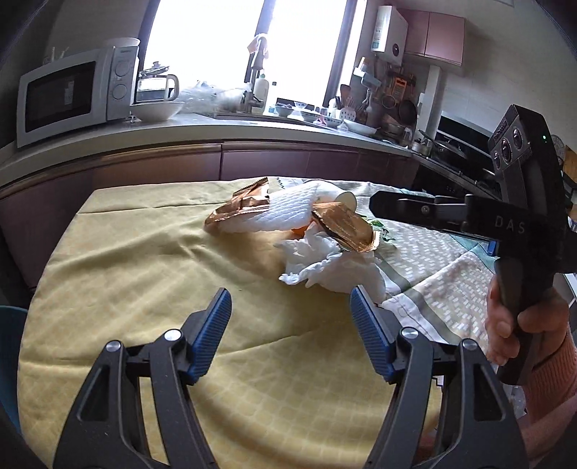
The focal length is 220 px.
point-to-point distance the trash @ column 313, row 231–the cloth @ column 144, row 253 (centimeters) = 17.8
the point at column 439, row 177 or the trash @ column 313, row 231 farther away = point at column 439, row 177
real distance the point at column 217, row 374 to the point at column 439, row 177 (centimeters) = 166.3
the point at column 290, row 335 to the point at column 177, row 244 dist (centimeters) = 15.1
the cloth @ column 144, row 253 depth (centimeters) = 19.7
the point at column 339, row 289 observed depth (centimeters) = 20.7
more distant: the point at column 190, row 305 or the point at column 177, row 244 = point at column 177, row 244
